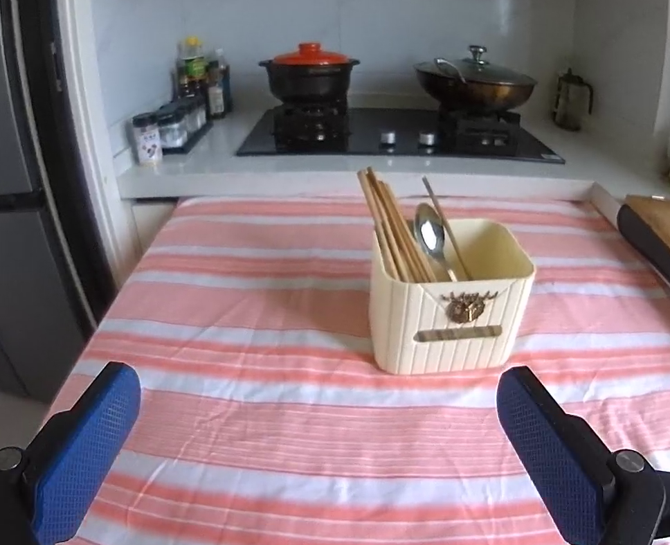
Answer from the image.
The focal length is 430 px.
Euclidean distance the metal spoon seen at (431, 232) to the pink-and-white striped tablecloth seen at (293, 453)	11.2 inches
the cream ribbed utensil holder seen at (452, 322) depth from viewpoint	16.5 inches
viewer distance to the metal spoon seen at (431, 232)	19.1 inches
